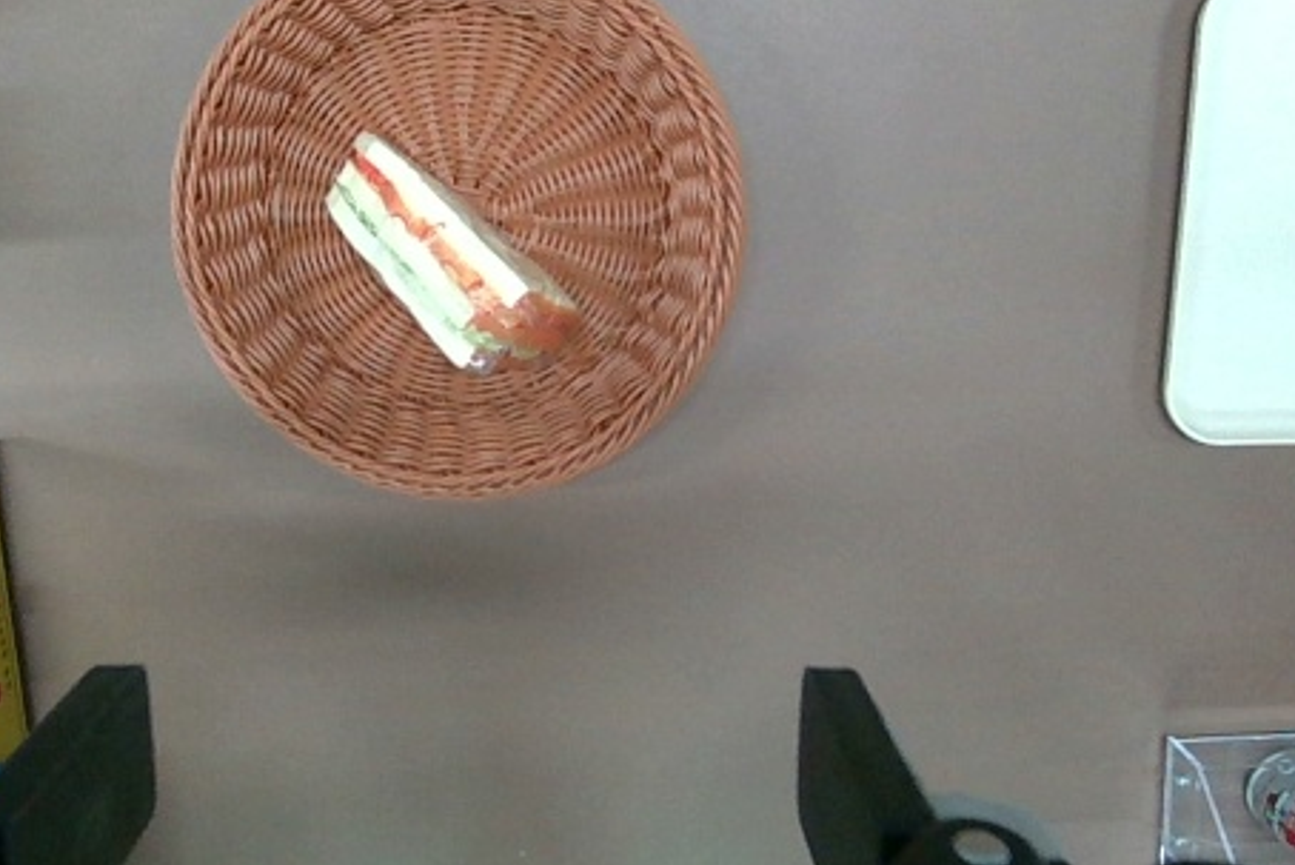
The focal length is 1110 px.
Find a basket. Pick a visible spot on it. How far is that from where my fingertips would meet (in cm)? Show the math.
Where the fingertips would meet: at (484, 686), depth ≈ 16.3 cm
Basket: at (574, 147), depth ≈ 59.7 cm
Forward = object depth - fingertip depth = 59.7 - 16.3 = 43.4 cm
Right of the fingertips ≈ 1.6 cm
Down from the fingertips ≈ -15.2 cm
Distance = √(forward² + right² + down²) = √(43.4² + 1.6² + (-15.2)²) = 46.0 cm
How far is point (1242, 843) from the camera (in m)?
0.684
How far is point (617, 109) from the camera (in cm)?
59.3
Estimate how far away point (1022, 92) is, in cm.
60.2
